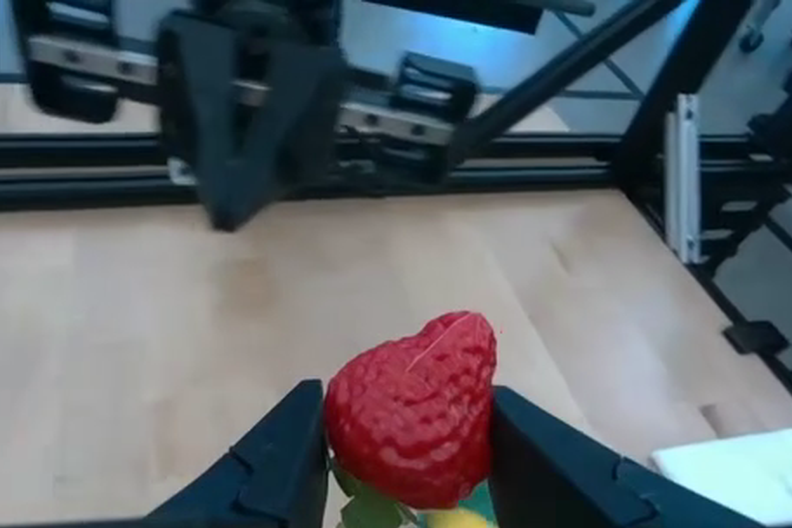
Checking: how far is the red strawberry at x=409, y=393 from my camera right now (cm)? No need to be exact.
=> 9 centimetres
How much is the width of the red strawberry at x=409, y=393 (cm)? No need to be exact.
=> 3 centimetres
